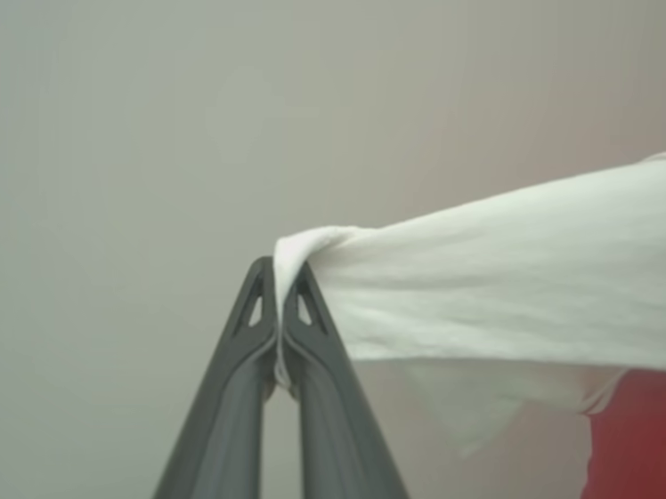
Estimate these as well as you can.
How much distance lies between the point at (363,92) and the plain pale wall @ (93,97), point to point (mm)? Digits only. 184
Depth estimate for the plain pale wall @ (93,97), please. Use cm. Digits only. 26.5
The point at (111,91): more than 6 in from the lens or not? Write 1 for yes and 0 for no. 1
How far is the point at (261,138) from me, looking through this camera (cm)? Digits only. 30.3
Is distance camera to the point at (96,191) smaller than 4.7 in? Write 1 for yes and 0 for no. 0
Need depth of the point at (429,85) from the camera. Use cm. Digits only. 31.0
